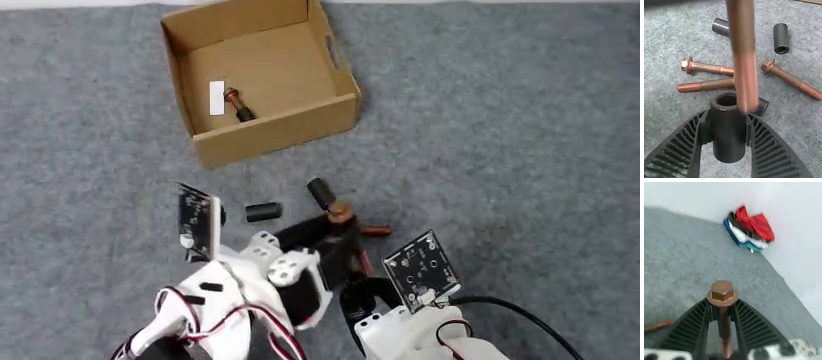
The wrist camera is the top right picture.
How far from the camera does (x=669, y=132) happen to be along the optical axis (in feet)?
0.774

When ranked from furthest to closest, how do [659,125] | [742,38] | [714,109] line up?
[659,125] > [714,109] > [742,38]

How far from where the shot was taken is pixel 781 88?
246mm

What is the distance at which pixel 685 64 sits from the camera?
0.815 ft

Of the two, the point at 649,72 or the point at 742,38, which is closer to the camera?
the point at 742,38

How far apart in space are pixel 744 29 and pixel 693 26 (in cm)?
23.1

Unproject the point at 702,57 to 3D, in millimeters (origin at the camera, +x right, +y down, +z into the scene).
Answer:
(-38, -39, 270)

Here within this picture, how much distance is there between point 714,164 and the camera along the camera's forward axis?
0.220 m

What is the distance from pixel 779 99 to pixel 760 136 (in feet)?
0.459

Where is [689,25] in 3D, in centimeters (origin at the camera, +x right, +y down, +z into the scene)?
(-5.8, -8.5, 29.1)

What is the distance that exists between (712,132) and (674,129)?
4.92 inches

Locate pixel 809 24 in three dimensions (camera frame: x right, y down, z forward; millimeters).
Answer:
(101, -85, 279)

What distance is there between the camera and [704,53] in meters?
0.272

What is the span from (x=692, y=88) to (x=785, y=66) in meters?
0.112

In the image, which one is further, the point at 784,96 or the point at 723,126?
the point at 784,96

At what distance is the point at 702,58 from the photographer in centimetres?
27.0

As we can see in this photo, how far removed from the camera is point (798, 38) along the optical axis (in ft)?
0.890

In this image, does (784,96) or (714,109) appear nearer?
(714,109)

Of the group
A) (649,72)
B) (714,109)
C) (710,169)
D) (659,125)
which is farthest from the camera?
(649,72)

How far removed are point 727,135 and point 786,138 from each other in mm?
123

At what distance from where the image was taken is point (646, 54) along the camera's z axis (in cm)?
27.7

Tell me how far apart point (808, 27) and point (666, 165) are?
25.3cm

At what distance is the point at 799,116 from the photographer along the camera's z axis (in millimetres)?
232
